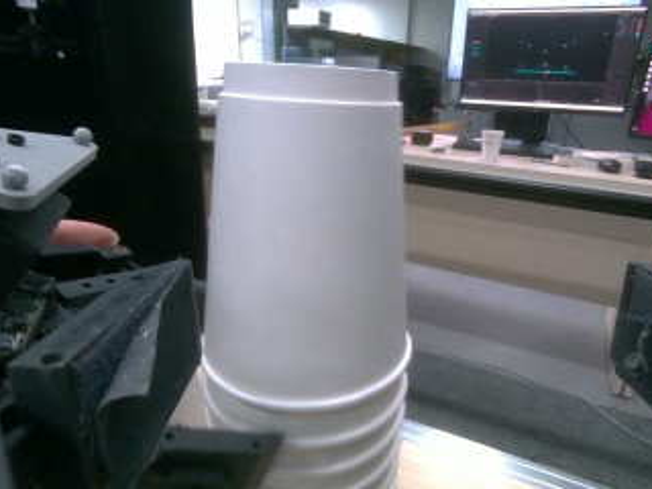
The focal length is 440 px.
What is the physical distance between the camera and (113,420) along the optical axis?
6.6 centimetres

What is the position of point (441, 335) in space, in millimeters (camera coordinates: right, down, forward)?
(477, 375, 1800)

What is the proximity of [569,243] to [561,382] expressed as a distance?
0.523 metres

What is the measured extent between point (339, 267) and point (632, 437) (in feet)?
5.192

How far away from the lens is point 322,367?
154 millimetres

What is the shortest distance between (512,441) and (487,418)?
0.102 meters

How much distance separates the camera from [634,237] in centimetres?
127.3

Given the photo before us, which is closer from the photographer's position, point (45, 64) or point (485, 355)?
point (45, 64)

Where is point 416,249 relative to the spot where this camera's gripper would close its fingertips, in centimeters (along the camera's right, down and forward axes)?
(31.6, 1.2, 149.4)

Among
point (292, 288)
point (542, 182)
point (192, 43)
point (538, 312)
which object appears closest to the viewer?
point (292, 288)

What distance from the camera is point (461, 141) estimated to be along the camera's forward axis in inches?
65.02

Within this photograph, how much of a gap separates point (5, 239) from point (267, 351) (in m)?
0.084

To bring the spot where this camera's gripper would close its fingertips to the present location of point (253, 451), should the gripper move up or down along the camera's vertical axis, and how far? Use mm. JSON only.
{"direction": "down", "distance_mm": 59}

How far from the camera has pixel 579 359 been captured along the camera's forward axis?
1.633 m

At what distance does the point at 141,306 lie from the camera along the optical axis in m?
0.076

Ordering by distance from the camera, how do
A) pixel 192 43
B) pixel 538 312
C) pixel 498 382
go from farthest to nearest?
pixel 538 312, pixel 498 382, pixel 192 43

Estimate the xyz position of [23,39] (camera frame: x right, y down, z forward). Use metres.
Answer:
(-0.821, -0.559, 1.270)

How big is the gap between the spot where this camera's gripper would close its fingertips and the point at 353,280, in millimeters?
42

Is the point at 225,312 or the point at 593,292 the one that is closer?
the point at 225,312

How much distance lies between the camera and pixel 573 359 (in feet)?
5.361

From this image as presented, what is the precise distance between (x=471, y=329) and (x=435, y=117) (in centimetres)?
120.3

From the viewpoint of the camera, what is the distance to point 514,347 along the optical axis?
1.713 metres

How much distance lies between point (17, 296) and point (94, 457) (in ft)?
0.377

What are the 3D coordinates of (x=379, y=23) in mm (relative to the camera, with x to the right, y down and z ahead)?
(446, -1813, 3592)

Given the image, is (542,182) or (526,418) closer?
(542,182)

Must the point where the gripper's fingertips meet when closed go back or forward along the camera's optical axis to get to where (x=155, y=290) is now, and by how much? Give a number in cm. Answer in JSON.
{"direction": "back", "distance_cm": 3.1}

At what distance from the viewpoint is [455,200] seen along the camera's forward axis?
4.854 ft
